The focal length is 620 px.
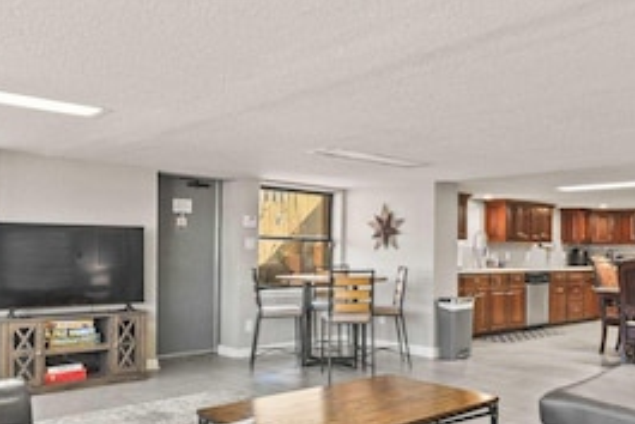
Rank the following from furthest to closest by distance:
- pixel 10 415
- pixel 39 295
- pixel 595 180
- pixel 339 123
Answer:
pixel 595 180
pixel 39 295
pixel 339 123
pixel 10 415

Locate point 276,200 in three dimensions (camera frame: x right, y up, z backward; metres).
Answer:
(-0.48, 0.12, -7.83)

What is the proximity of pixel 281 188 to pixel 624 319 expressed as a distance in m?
4.24

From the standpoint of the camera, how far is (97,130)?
15.0ft

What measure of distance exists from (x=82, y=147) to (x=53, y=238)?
1024 millimetres

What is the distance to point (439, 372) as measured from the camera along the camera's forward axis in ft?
19.8

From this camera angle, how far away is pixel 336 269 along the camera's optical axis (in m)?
8.02

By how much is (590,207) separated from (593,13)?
9304 mm

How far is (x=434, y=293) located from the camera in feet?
23.5

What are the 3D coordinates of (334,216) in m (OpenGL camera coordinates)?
(0.26, -0.10, -8.40)

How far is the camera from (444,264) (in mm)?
7277

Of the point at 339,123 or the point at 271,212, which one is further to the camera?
the point at 271,212

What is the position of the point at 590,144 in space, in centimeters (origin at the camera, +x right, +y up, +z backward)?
(212, 50, -468)

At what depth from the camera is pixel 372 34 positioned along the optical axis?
8.35 feet

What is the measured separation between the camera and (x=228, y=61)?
293 centimetres

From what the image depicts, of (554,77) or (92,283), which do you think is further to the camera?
(92,283)

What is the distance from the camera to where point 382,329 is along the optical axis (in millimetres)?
7716

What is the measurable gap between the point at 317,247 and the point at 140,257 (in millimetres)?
2648

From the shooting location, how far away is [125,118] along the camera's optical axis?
13.6 ft

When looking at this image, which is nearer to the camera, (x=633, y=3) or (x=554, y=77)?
(x=633, y=3)

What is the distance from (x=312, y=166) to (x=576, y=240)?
6.61m

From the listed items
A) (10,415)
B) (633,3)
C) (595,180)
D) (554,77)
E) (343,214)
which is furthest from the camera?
(343,214)

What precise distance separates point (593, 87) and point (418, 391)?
1808 mm
